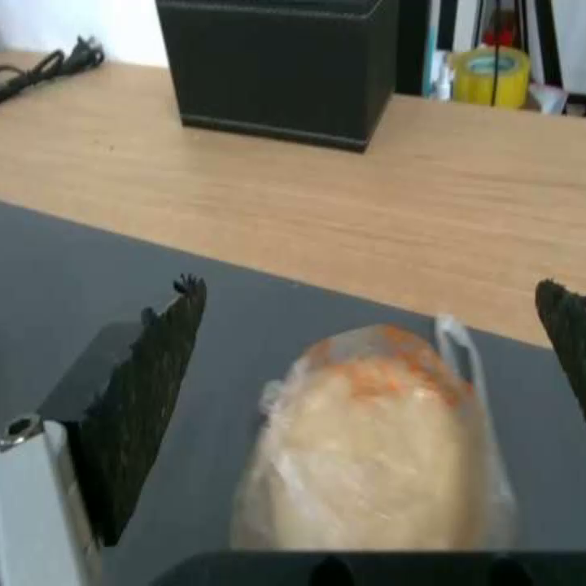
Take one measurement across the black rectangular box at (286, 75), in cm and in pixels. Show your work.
Actual size ≈ 22.0 cm
Edges: (172, 75), (395, 75)
Size in pixels = 395 - 172 = 223 px
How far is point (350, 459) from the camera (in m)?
0.110
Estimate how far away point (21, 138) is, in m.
0.378
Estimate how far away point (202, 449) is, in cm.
18.1
